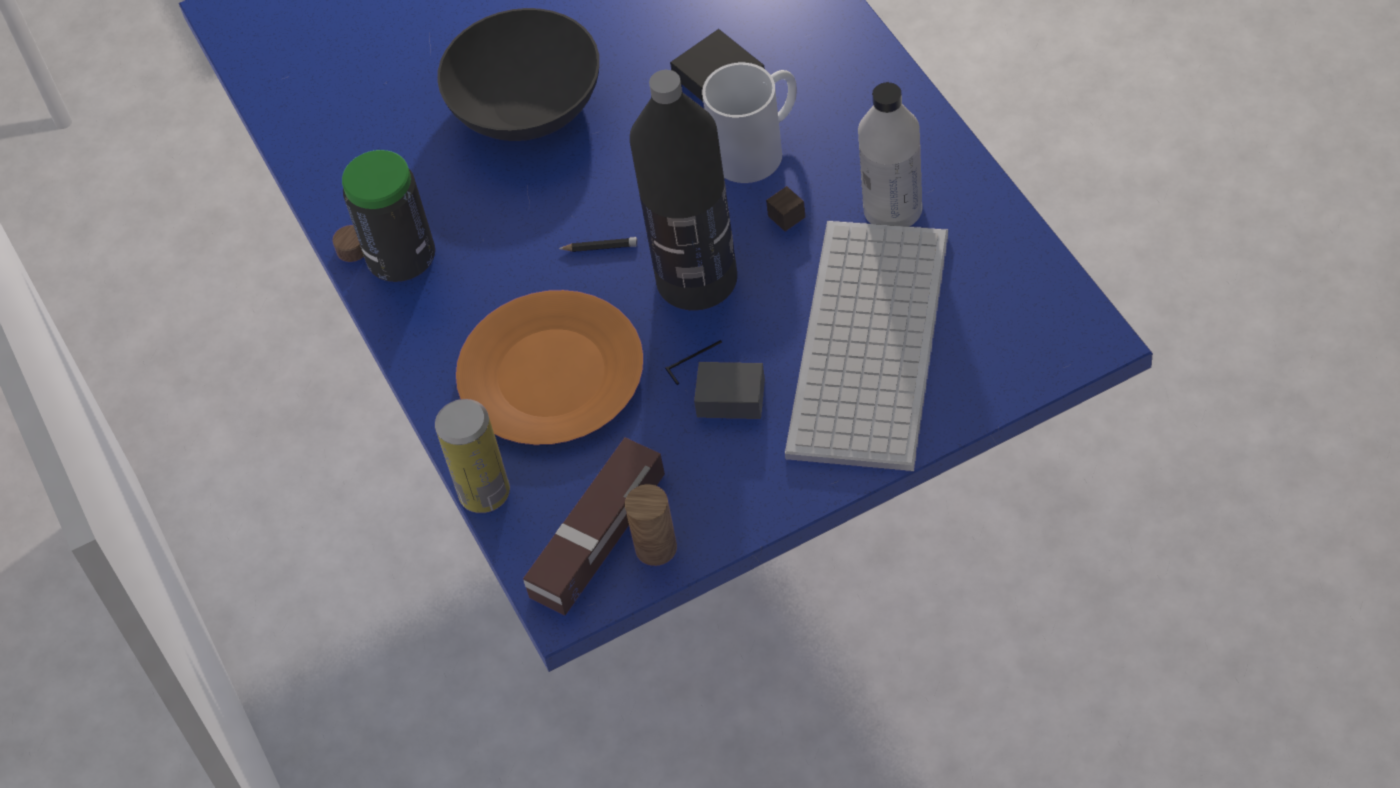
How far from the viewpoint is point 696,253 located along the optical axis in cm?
246.0

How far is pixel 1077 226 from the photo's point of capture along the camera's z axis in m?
3.588

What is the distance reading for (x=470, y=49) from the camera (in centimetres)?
273.4

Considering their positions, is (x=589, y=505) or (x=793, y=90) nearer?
(x=589, y=505)

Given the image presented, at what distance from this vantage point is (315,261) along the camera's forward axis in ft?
12.122

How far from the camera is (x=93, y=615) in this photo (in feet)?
11.046

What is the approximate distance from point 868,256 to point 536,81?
47.1 centimetres

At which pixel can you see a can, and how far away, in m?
(472, 455), 2.329 m

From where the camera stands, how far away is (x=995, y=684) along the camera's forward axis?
3.166 metres

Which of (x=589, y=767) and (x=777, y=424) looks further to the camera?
(x=589, y=767)

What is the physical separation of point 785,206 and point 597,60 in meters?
0.288

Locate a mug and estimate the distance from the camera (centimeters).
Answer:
(748, 118), 254.6 centimeters

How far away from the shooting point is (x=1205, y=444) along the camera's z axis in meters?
3.347

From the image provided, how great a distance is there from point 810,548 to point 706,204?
1.003m

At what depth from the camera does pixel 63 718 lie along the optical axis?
327.7 cm

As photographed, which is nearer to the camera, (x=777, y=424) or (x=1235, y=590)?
(x=777, y=424)

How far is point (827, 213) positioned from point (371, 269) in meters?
0.498

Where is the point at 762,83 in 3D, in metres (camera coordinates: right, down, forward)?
(0.068, -0.337, 2.596)

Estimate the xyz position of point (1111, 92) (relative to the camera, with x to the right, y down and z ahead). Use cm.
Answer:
(64.1, -47.0, 373.1)
